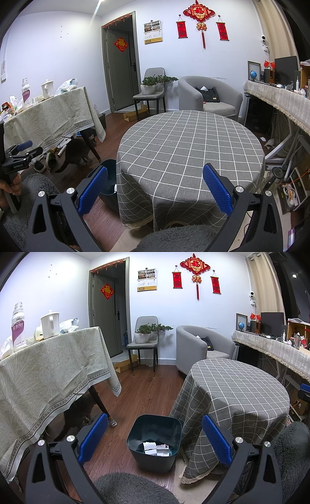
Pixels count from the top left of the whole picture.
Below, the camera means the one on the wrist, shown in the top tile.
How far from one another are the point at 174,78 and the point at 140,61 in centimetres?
72.5

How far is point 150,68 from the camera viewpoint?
5.761ft

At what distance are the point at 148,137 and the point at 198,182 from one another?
22.7cm

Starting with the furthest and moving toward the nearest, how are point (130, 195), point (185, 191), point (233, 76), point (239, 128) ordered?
1. point (233, 76)
2. point (239, 128)
3. point (130, 195)
4. point (185, 191)

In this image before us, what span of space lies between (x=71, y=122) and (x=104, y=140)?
86.2 centimetres

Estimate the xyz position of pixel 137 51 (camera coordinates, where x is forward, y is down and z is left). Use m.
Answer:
(1.715, -1.360, 0.289)

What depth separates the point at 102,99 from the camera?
2.283 m

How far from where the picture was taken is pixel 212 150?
0.297 metres

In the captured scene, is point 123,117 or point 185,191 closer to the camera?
point 185,191

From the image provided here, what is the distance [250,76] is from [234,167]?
1.755m

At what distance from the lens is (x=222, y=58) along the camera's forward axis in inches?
49.84

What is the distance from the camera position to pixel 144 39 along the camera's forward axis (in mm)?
1560

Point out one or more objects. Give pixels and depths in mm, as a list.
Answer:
- round table [191, 143]: 336 mm

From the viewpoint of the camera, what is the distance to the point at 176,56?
1534 mm

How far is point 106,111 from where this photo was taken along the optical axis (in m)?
2.442

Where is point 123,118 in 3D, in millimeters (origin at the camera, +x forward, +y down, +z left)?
(2151, -229, 588)

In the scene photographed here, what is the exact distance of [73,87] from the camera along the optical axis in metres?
0.749

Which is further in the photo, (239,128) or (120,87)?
(120,87)
